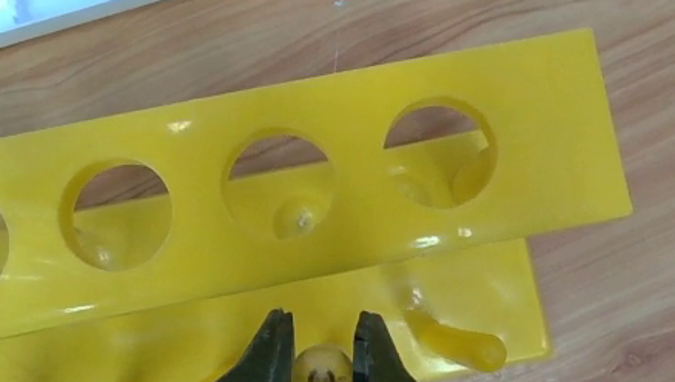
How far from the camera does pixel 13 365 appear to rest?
0.200m

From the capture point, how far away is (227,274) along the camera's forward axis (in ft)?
0.455

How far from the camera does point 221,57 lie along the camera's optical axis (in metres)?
0.225

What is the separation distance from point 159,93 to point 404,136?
0.270 ft

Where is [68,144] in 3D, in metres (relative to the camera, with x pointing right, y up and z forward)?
(-0.057, 0.010, 0.143)

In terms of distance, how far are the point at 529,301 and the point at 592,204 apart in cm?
6.9

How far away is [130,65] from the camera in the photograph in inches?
8.86

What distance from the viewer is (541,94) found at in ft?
0.492

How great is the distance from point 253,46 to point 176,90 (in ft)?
0.096

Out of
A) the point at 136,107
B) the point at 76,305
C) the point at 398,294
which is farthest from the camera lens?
the point at 136,107

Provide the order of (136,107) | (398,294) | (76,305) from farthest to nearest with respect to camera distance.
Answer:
(136,107) > (398,294) > (76,305)

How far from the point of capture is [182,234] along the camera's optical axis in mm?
140

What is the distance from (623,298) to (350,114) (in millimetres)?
127

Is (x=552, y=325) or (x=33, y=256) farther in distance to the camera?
(x=552, y=325)

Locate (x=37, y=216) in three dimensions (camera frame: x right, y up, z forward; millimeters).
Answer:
(-62, -5, 138)

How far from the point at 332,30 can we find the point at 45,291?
5.16 inches

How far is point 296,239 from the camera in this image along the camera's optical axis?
0.140 meters

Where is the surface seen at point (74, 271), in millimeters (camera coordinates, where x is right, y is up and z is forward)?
(-54, -17, 136)

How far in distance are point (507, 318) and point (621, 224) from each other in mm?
54

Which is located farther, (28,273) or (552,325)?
(552,325)

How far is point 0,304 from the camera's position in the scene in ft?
0.440

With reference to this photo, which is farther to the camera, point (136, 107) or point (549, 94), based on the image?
point (136, 107)

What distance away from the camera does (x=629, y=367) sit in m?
0.214
